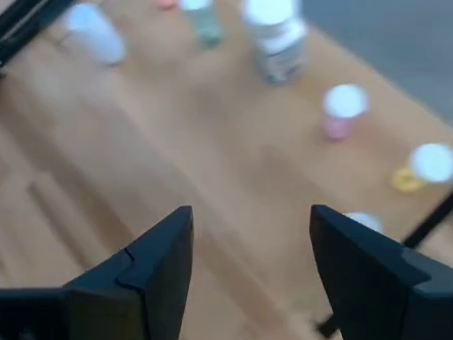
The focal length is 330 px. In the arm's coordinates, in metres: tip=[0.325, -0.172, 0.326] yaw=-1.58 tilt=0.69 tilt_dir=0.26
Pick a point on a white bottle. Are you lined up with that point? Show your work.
White bottle: at (274, 23)
Going straight down, the gripper lands at: (286, 248)
Error right in the picture: about 0.004 m
Error up in the picture: about 0.157 m
Picture right, in the arm's axes = (cos(yaw), sin(yaw)) = (cos(-1.58), sin(-1.58)) = (-0.009, -1.000)
Picture up, in the arm's axes = (-sin(yaw), cos(yaw)) = (1.000, -0.009)
Move = error right * picture right + error up * picture up = 0.004 * (-0.009, -1.000) + 0.157 * (1.000, -0.009) = (0.157, -0.005) m
New position = tip + move = (0.325, -0.172) + (0.157, -0.005) = (0.482, -0.177) m
Distance to move = sqrt(0.157^2 + (-0.005)^2) = 0.157 m
Lined up (within 0.02 m)? 0.157 >= 0.02, so no
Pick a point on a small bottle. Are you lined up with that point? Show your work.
Small bottle: at (194, 0)
Going straight down, the gripper lands at: (286, 248)
Error right in the picture: about -0.065 m
Error up in the picture: about 0.207 m
Picture right, in the arm's axes = (cos(yaw), sin(yaw)) = (cos(-1.58), sin(-1.58)) = (-0.009, -1.000)
Picture up, in the arm's axes = (-sin(yaw), cos(yaw)) = (1.000, -0.009)
Move = error right * picture right + error up * picture up = -0.065 * (-0.009, -1.000) + 0.207 * (1.000, -0.009) = (0.208, 0.063) m
New position = tip + move = (0.325, -0.172) + (0.208, 0.063) = (0.533, -0.109) m
Distance to move = sqrt(0.208^2 + 0.063^2) = 0.217 m
Lined up (within 0.02 m)? 0.217 >= 0.02, so no
